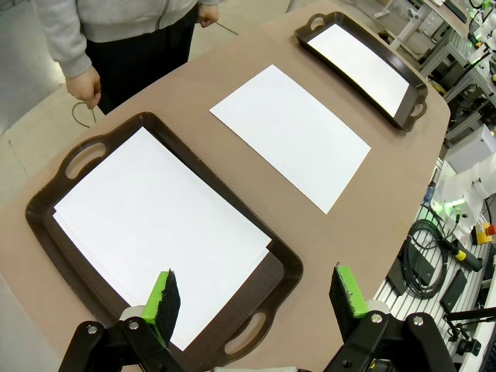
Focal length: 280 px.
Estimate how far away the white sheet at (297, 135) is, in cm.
58.0
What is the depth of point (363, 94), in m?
0.625
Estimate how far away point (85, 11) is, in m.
0.413
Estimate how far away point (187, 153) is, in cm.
45.2
